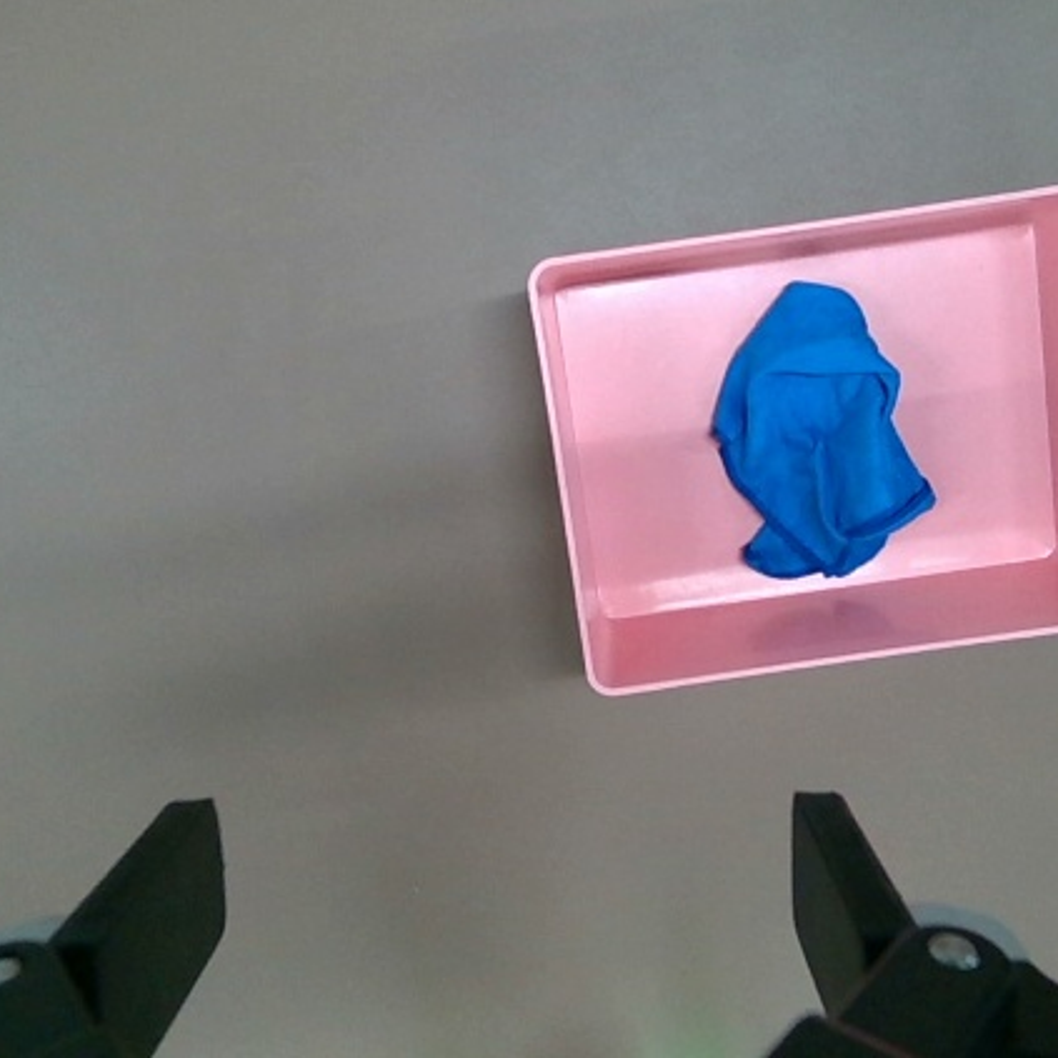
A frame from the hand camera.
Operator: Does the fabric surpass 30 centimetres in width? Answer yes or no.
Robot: No.
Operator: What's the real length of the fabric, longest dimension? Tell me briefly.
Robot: Taking its longest dimension, the fabric measures about 17.1 centimetres.
